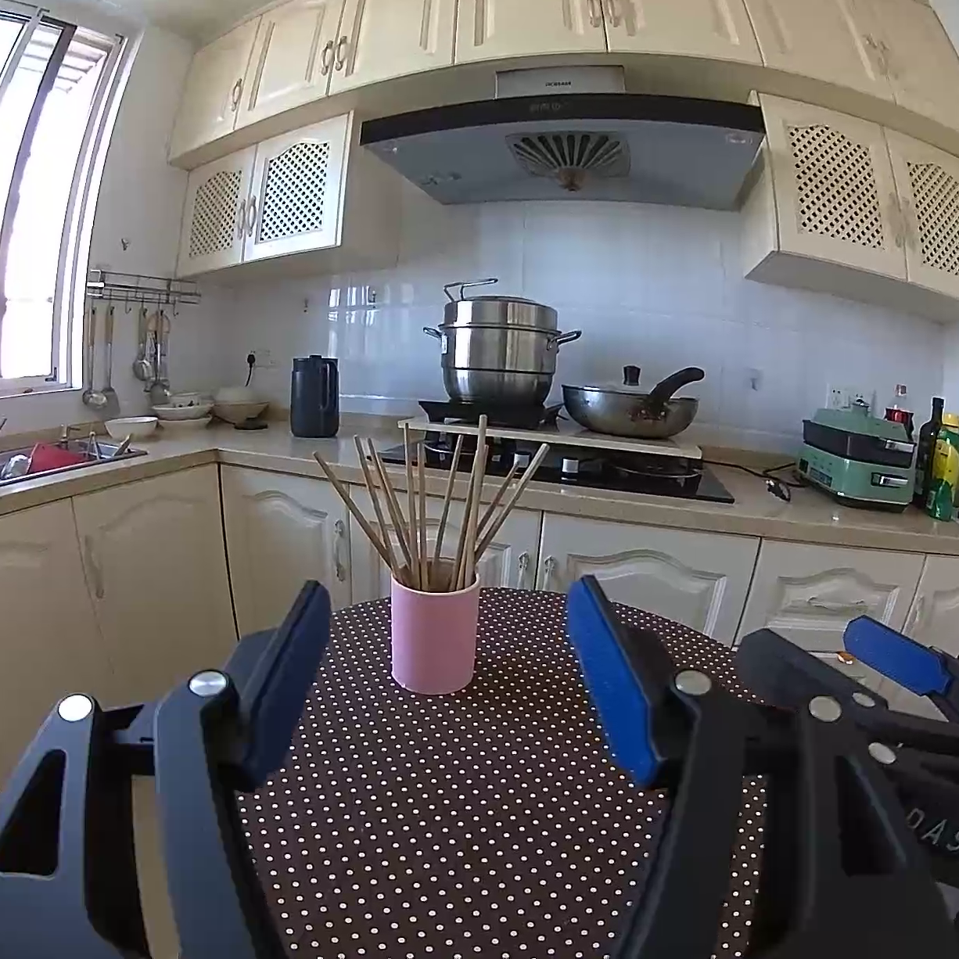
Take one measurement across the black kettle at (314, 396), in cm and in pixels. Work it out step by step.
Actual size ≈ 14.2 cm
Edges: (290, 396), (339, 396)
Apparent size = 339 - 290 = 49 px
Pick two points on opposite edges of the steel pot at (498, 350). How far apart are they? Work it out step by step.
Actual size ≈ 29.5 cm
Edges: (437, 326), (553, 378)
Apparent size = sqrt((553 - 437)^2 + (378 - 326)^2) = 127 px
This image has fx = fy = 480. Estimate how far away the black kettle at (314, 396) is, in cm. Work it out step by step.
Depth = focal length * actual size / apparent size = 480 * 14.2 / 49 = 139.1 cm
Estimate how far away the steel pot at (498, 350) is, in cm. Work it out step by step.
Depth = focal length * actual size / apparent size = 480 * 29.5 / 127 = 111.5 cm
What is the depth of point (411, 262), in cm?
147.5
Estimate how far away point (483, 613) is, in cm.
58.2
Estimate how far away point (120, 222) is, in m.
1.19
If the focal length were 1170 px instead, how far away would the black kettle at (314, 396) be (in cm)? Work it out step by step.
Depth = focal length * actual size / apparent size = 1170 * 14.2 / 49 = 339.1 cm
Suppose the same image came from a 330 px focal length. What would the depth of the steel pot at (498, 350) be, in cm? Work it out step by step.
Depth = focal length * actual size / apparent size = 330 * 29.5 / 127 = 76.7 cm
